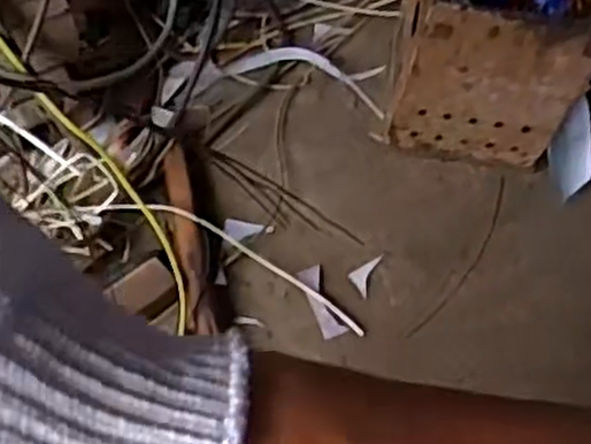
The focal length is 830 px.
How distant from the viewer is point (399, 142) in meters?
1.03

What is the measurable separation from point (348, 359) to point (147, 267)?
0.25m

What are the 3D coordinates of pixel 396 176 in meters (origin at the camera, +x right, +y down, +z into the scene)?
(0.120, -0.053, 1.036)

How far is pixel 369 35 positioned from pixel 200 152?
0.927ft

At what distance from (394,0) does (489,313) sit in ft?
1.44

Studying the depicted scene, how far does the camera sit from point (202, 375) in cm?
16.0

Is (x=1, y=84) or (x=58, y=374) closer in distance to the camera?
(x=58, y=374)

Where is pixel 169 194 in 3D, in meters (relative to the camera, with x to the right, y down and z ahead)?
(-0.148, -0.031, 0.977)

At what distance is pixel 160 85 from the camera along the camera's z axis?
1.07 meters

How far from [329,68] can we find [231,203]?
0.23m

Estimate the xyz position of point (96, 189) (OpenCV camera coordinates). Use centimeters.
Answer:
(-23.4, -3.8, 96.9)

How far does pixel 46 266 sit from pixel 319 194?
0.85m

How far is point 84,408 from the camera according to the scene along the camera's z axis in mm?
141

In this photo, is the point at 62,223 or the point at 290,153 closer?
the point at 62,223

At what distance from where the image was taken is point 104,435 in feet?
0.46

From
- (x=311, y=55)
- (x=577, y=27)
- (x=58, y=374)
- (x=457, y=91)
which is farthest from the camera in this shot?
(x=311, y=55)

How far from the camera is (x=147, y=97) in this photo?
105.6 centimetres

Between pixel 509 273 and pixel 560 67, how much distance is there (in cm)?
22.6

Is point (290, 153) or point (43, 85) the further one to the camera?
point (290, 153)

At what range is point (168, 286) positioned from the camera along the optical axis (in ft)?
2.99

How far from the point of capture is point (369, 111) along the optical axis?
1.09m

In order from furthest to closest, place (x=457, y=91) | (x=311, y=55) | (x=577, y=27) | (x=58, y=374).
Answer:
(x=311, y=55) → (x=457, y=91) → (x=577, y=27) → (x=58, y=374)

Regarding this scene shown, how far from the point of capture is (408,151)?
3.448 ft
